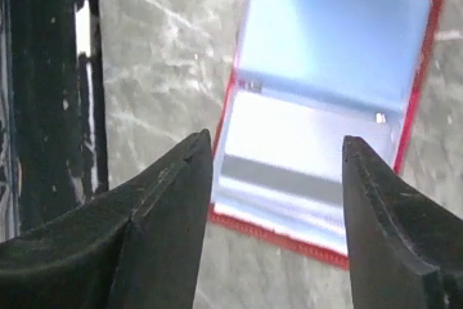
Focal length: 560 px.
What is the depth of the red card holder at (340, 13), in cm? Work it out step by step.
Physical span ≈ 10.2 cm
Edge pixels: (236, 52), (418, 99)
Span in pixels = sqrt((418 - 236)^2 + (99 - 52)^2) = 188 px
Distance = focal length * physical span / span in pixels = 560 * 10.2 / 188 = 30.4 cm
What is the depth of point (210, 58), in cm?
32.5
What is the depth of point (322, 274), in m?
0.30
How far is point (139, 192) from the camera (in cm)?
10.2
